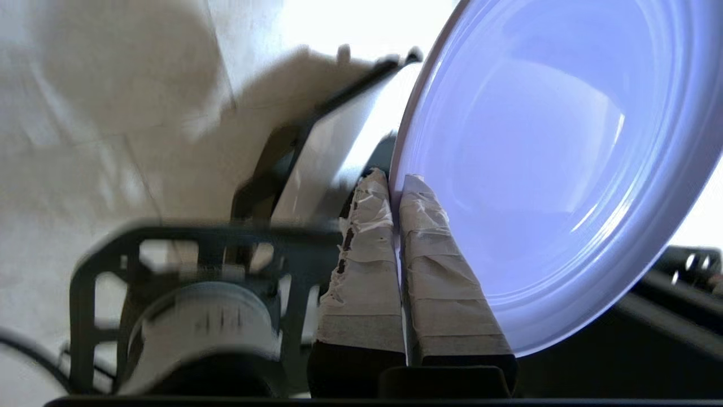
| more remote of the spot at column 33, row 218 and the spot at column 674, row 199 | spot at column 33, row 218 |
| est. distance the spot at column 31, row 330 to the plate at column 537, row 169 (centimeters) | 85 |
| the plate at column 537, row 169 distance to camera (centimeters) | 18 |
